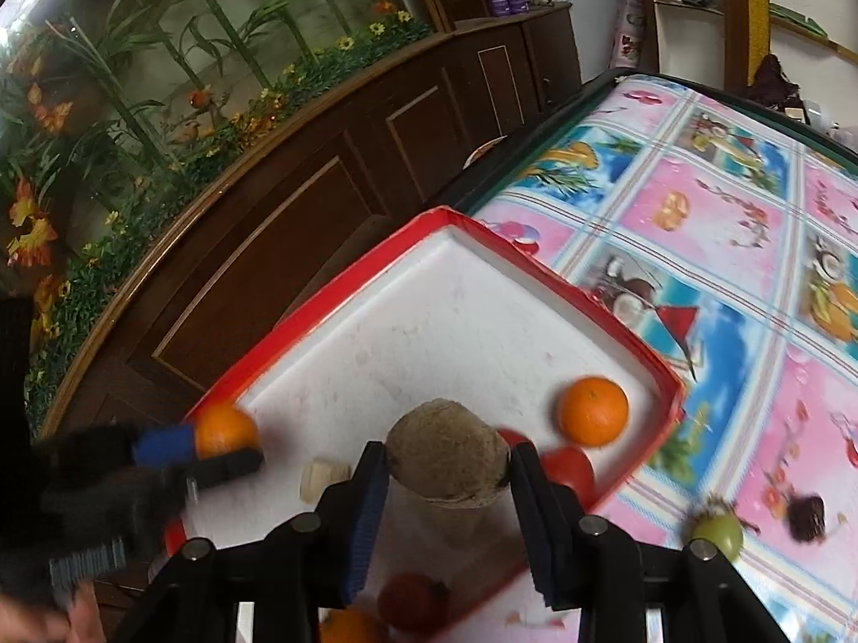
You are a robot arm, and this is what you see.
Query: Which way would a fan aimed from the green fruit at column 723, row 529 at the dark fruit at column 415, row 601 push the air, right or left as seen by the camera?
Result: Left.
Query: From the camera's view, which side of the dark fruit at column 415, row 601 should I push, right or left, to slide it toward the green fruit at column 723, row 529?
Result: Left.
